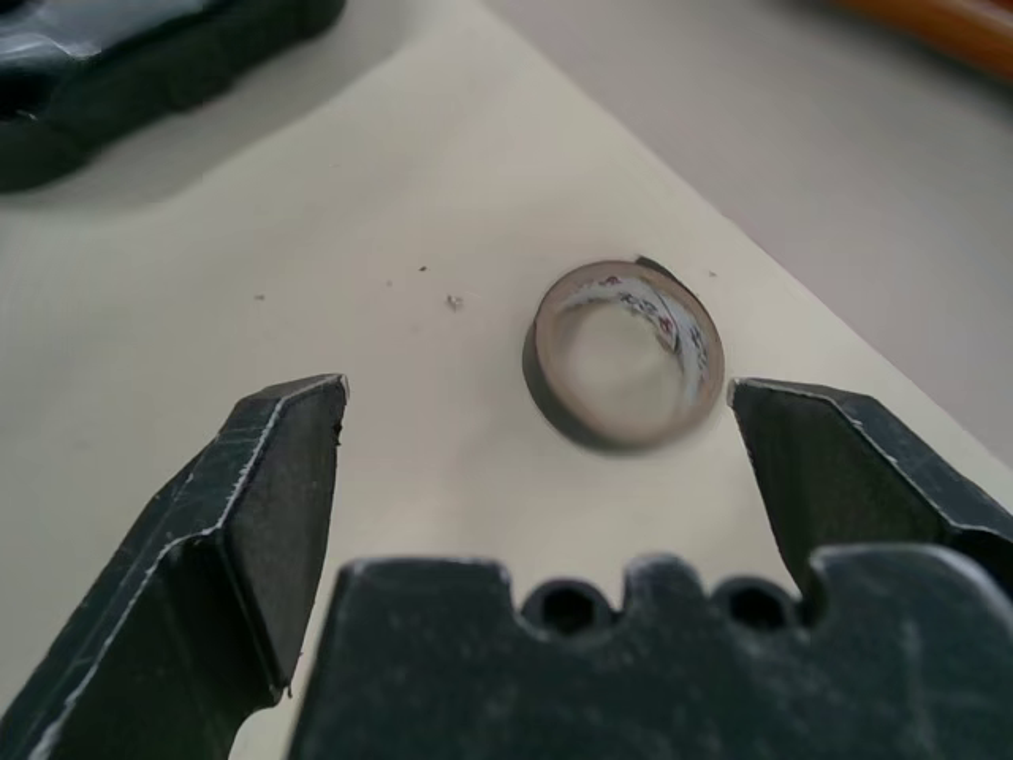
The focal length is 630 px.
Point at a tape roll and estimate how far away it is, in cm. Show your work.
Location: (638, 285)
Edge pixels: (578, 270), (664, 443)
Span in the image = √((664 - 578)² + (443 - 270)²) = 193 px
Actual span ≈ 5.2 cm
Depth = focal length · actual span / span in the image = 630 · 5.2 / 193 = 17.0 cm
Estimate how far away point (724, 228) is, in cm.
20.2
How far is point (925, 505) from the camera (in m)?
0.061
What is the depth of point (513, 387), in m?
0.171
